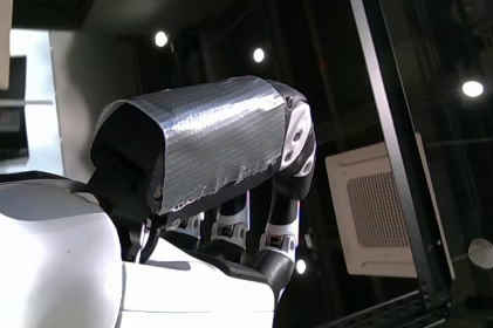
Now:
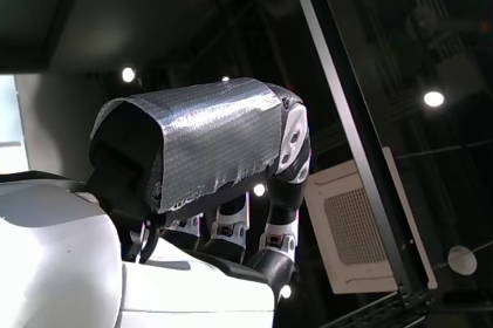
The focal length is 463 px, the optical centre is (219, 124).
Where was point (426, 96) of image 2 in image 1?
[465, 85]
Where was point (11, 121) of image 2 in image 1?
[44, 78]
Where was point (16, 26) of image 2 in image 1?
out of view
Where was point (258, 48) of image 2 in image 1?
[294, 21]
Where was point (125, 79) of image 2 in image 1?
[158, 43]
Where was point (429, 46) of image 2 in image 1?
[473, 32]
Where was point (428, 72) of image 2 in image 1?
[469, 59]
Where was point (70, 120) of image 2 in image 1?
[101, 80]
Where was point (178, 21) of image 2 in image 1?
out of view
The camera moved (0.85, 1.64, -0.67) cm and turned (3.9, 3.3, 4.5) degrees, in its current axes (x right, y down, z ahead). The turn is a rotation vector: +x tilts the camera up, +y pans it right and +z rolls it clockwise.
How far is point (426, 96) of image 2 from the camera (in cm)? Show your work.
Match in image 1: (465, 85)
Lens distortion: small
With the camera's turn undone = (465, 85) rotated by (-3.9, -3.3, -4.5) degrees = (428, 100)
Parallax in y = 100 - 96 = 4 px, too small to triangulate
Depth ≈ 311.6 cm
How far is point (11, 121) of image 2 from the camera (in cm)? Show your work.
Match in image 1: (44, 78)
Lens distortion: small
With the camera's turn undone = (44, 78) rotated by (-3.9, -3.3, -4.5) degrees = (12, 124)
Parallax in y = 124 - 121 = 3 px, too small to triangulate
Depth ≈ 498.4 cm
